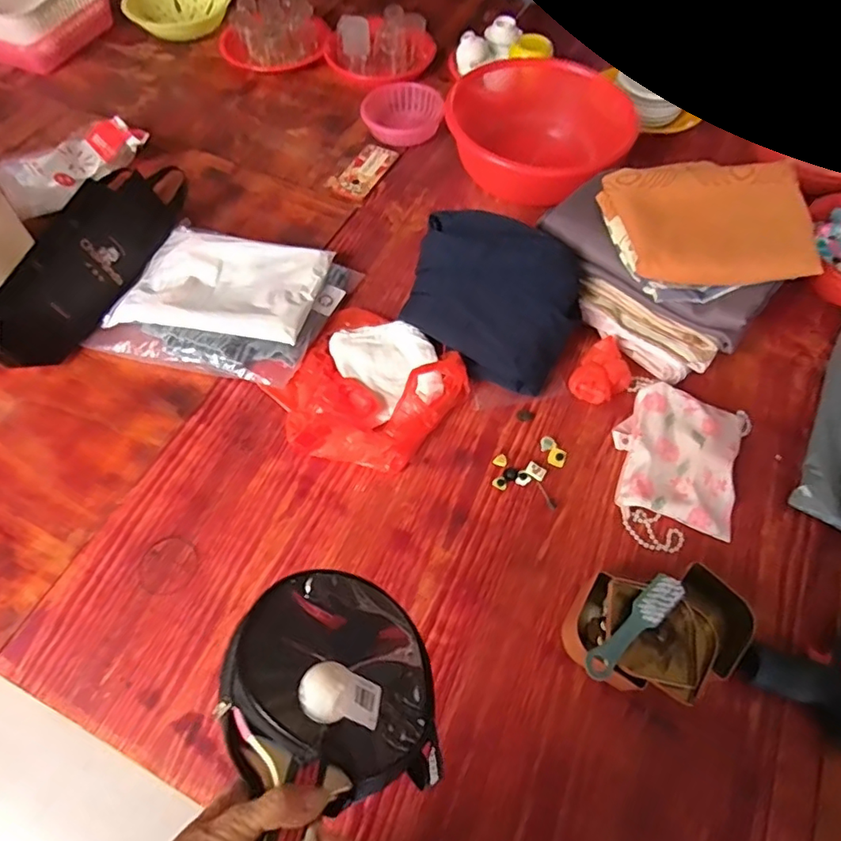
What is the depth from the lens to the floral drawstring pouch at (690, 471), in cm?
76.4
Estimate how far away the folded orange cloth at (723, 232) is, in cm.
78.5
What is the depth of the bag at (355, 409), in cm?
80.4
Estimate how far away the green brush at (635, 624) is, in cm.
59.7
